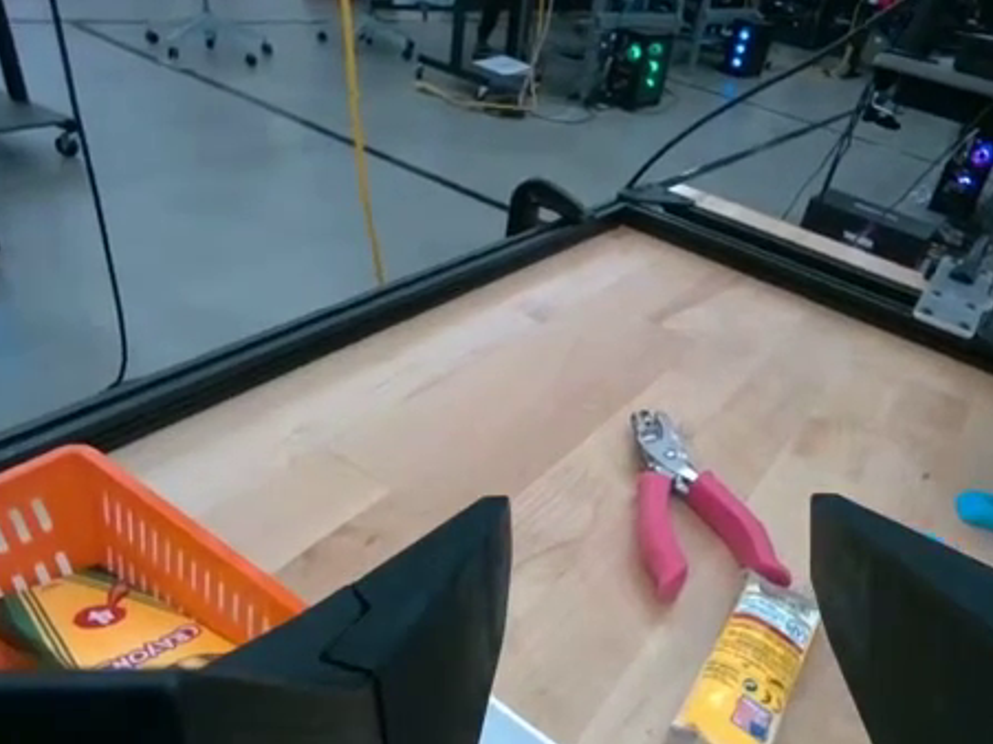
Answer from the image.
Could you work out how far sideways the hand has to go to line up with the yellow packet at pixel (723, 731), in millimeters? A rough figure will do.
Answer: 37 millimeters right.
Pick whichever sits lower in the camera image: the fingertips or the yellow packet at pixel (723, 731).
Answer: The yellow packet at pixel (723, 731).
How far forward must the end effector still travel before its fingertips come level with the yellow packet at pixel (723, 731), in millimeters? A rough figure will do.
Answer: Around 101 millimeters.
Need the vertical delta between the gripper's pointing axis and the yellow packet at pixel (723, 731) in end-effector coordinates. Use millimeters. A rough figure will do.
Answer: 144 millimeters down.
